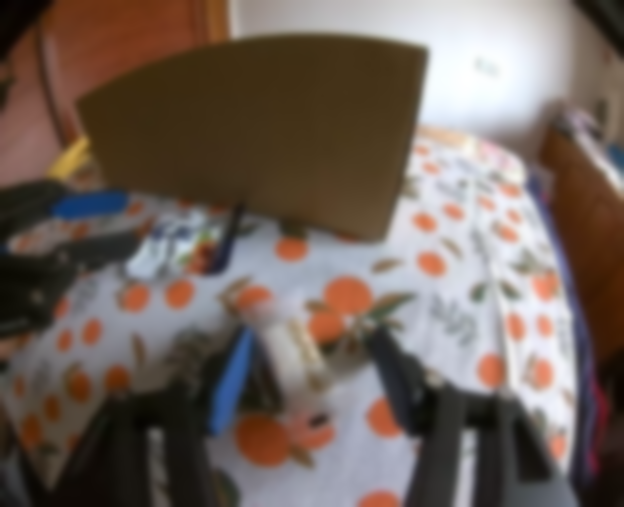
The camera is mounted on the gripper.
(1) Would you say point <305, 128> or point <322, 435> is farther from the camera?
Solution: point <305, 128>
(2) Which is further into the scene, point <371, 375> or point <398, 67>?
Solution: point <371, 375>
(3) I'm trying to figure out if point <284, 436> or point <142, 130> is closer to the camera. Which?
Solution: point <284, 436>
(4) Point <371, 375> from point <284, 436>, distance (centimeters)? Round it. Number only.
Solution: 5
